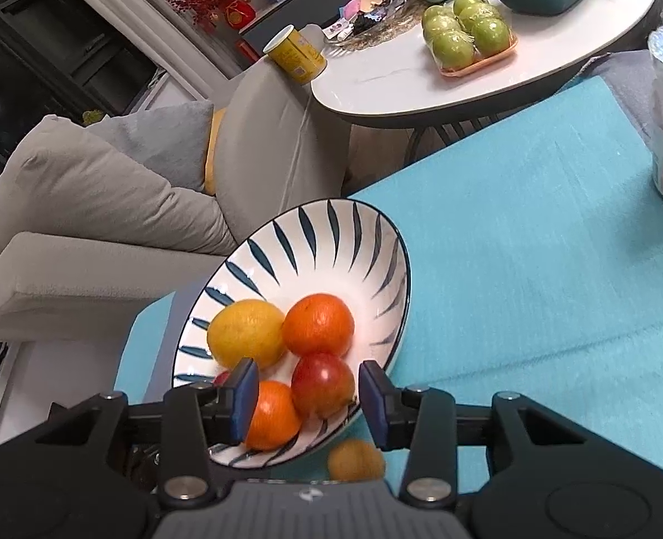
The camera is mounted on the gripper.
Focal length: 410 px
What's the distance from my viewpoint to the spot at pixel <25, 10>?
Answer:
about 126.0 centimeters
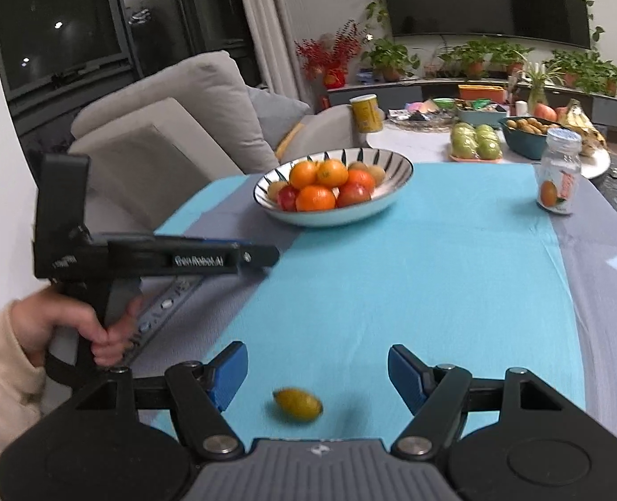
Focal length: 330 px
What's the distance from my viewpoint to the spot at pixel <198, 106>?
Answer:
about 57.9 centimeters
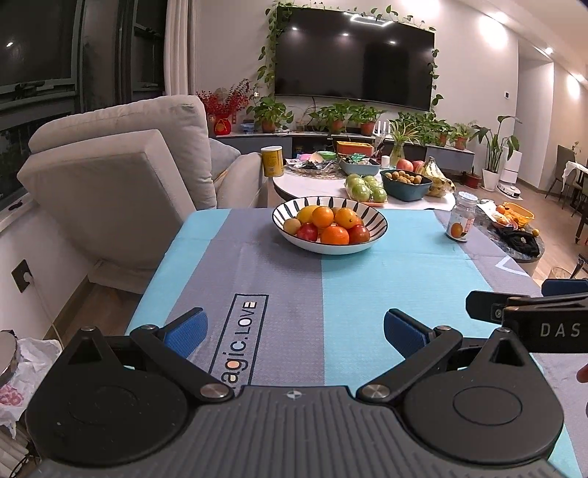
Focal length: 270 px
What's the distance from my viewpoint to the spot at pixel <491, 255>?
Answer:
about 40.0 centimeters
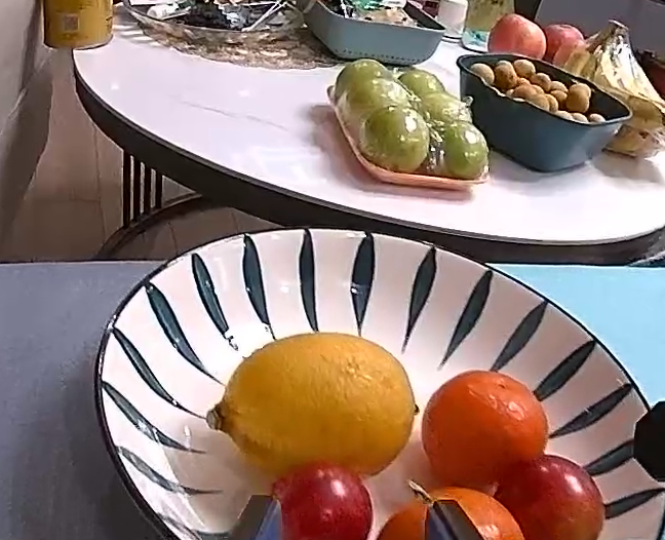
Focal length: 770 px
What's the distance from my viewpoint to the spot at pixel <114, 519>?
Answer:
about 20.4 centimeters
